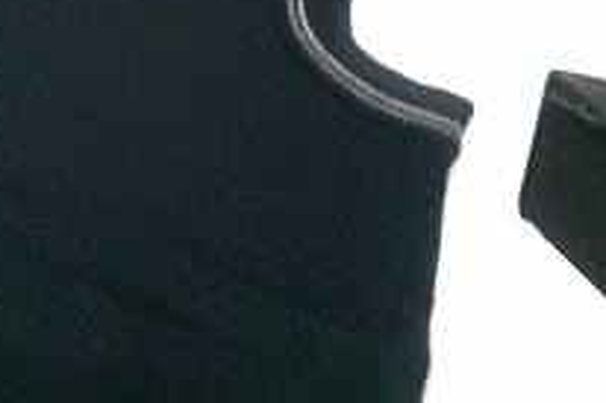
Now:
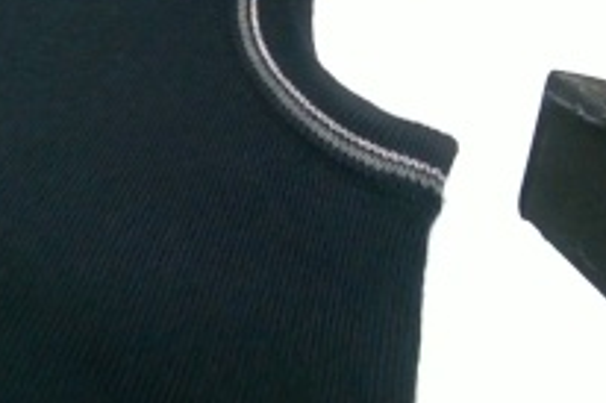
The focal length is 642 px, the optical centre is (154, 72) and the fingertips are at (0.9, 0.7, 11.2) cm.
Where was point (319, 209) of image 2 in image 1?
[357, 148]
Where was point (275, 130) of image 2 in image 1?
[320, 93]
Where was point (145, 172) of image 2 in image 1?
[213, 119]
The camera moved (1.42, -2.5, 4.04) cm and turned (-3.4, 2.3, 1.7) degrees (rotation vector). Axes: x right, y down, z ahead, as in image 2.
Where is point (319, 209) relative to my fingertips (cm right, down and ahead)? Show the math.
Same point in image 1: (357, 148)
Lens distortion: small
Without the rotation = (357, 148) rotated by (3.4, -2.3, -1.7) degrees = (330, 103)
Parallax in y = 103 - 209 = -106 px
Pixels from centre = 103 - 72 = 31 px
Depth = (focal length · move down - pixels from centre · move ahead) / parallax = (642 · (-2.5) - 31 · 4.04) / (-106) = (-1605 - 125.24) / (-106) = -1730.24 / (-106) = 16.3 cm
Right of the camera = (x - centre x) · depth / focal length = (319 - 154) · 16.3 / 642 = 4.2 cm
Down from the camera = (y - centre y) · depth / focal length = (209 - 72) · 16.3 / 642 = 3.5 cm
From the fingertips = (right, down, depth) - fingertips = (4.2, 3.5, 16.3) - (0.9, 0.7, 11.2) = (3.3, 2.8, 5.1) cm
If I closed now, would that point be between the fingertips? no
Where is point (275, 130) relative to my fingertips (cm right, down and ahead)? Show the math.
Same point in image 1: (320, 93)
Lens distortion: small
Without the rotation = (320, 93) rotated by (3.4, -2.3, -1.7) degrees = (293, 50)
Parallax in y = 50 - 130 = -80 px
Pixels from centre = 50 - 72 = -22 px
Depth = (focal length · move down - pixels from centre · move ahead) / parallax = (642 · (-2.5) - (-22) · 4.04) / (-80) = (-1605 - (-88.88)) / (-80) = -1516.12 / (-80) = 19.0 cm
Right of the camera = (x - centre x) · depth / focal length = (275 - 154) · 19.0 / 642 = 3.6 cm
Down from the camera = (y - centre y) · depth / focal length = (130 - 72) · 19.0 / 642 = 1.7 cm
From the fingertips = (right, down, depth) - fingertips = (3.6, 1.7, 19.0) - (0.9, 0.7, 11.2) = (2.7, 1.0, 7.8) cm
If I closed now, would that point be between the fingertips? no
